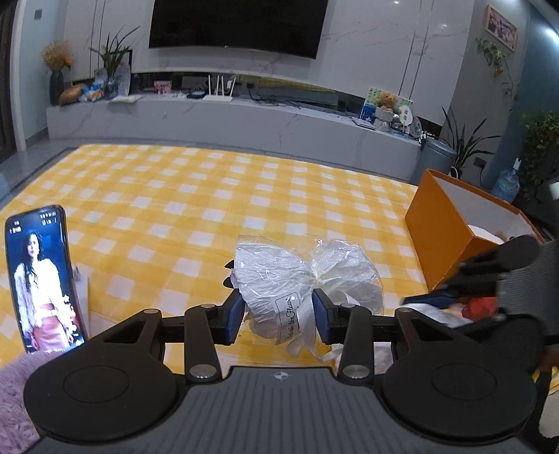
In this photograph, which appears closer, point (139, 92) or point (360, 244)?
point (360, 244)

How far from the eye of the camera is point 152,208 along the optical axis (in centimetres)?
36.8

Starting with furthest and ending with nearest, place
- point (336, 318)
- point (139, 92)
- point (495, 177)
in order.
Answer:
point (495, 177)
point (139, 92)
point (336, 318)

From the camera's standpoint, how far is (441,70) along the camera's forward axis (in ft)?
4.772

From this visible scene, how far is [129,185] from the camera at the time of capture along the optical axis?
406mm

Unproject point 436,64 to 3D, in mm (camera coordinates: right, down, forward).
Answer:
(1201, -1332, 1431)

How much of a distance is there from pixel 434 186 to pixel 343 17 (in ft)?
5.616

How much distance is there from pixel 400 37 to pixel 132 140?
2.126 m

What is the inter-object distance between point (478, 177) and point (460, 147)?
0.628m

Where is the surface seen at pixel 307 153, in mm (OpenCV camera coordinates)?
(176, -560, 1713)

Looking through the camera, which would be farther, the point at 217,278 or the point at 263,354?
the point at 217,278

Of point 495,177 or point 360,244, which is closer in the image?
point 360,244

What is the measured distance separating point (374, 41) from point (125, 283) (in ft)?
6.627

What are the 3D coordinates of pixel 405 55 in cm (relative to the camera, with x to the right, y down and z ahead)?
(91.5, -133.5, 142.9)

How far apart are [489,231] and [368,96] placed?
1579 mm

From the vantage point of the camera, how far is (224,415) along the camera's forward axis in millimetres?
48

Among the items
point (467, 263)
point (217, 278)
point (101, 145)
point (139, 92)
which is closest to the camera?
point (467, 263)

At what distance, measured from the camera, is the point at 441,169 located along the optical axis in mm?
1480

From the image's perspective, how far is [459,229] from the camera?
0.284 metres

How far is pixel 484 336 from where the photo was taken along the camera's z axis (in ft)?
0.417

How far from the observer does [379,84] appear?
1.602 metres

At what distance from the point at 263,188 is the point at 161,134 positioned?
1.544 metres

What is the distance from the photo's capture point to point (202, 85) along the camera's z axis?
1611mm
